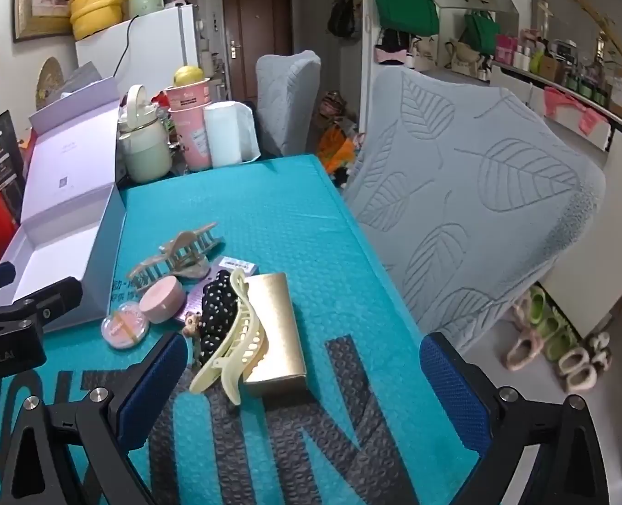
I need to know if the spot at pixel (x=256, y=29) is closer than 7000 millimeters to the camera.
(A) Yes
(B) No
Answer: A
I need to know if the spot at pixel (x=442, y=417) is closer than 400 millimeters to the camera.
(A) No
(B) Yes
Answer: B
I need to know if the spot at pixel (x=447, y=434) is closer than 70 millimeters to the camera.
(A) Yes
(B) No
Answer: B
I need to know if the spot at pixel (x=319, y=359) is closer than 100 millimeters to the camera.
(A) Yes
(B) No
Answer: B
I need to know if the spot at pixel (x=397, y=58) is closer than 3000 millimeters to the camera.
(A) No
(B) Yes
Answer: B
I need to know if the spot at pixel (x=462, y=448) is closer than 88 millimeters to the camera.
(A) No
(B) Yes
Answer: A
